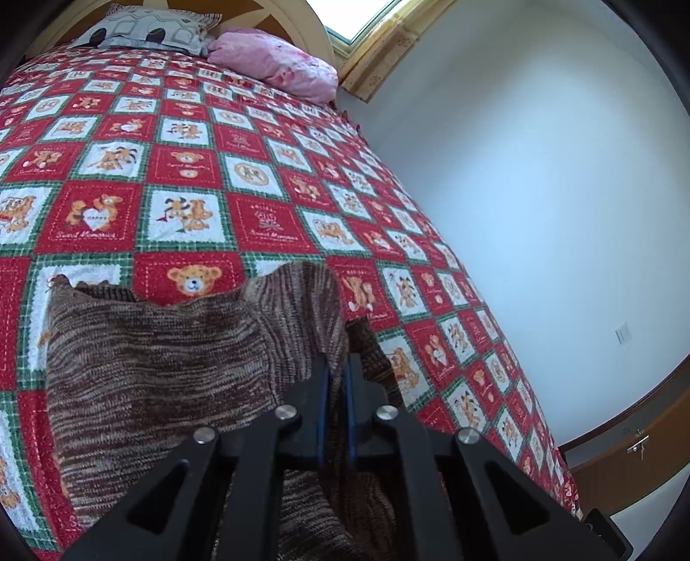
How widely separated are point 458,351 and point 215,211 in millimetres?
378

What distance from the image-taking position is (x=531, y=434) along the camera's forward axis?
13.78 inches

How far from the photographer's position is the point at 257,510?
4.0 cm

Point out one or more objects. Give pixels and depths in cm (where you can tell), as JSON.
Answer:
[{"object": "pink pillow", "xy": [276, 64]}, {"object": "small brown marled knit garment", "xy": [164, 362]}, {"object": "grey patterned pillow", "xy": [151, 30]}, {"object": "bed", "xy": [268, 164], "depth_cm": 35.3}]

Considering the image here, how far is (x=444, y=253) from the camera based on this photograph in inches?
23.48

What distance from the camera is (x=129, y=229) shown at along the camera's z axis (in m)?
0.16

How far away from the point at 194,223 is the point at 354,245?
20.9 cm

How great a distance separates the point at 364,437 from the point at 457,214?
1.65 metres

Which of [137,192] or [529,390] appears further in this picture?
[529,390]

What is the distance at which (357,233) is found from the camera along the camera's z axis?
380 mm

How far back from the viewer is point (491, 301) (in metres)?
1.31

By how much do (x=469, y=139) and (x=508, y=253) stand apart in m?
0.78

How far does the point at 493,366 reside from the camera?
41.6cm

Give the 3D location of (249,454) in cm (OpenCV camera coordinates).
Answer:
(-2.2, 4.1, 5.6)

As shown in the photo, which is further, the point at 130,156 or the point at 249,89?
the point at 249,89

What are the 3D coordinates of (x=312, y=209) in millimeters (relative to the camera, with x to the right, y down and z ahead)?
(-32, -115, 348)

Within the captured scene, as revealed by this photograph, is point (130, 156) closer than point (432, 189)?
Yes

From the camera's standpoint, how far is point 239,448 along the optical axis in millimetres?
61
